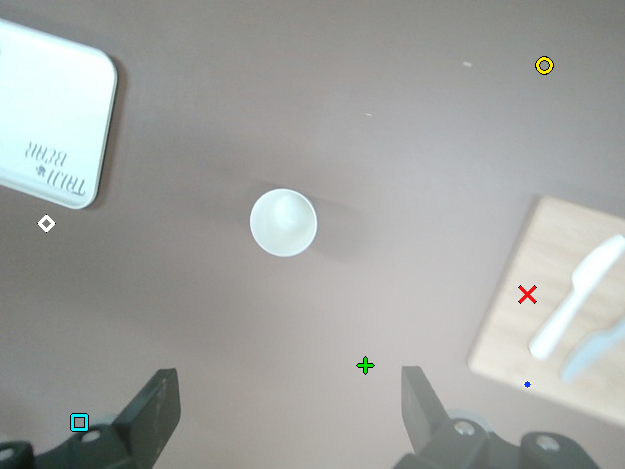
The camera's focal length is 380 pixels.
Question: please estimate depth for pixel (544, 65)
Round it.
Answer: 43 cm

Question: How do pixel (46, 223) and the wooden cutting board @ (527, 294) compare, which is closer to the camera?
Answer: The wooden cutting board @ (527, 294)

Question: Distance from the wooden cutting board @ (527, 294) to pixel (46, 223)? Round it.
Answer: 68 cm

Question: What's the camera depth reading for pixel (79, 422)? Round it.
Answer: 62 cm

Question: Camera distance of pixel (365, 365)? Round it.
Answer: 52 cm

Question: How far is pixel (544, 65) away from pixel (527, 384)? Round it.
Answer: 39 cm

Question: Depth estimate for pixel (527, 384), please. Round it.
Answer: 48 cm

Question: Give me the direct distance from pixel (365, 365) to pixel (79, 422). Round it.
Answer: 48 cm

